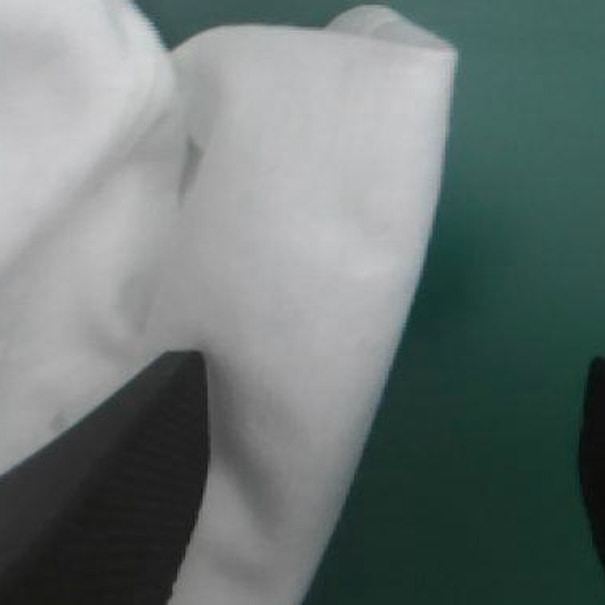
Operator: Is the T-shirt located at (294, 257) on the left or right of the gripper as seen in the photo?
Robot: Left, no doubt.
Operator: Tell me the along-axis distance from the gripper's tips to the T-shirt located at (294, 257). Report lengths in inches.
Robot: Roughly 0.5 in ahead of the tips.
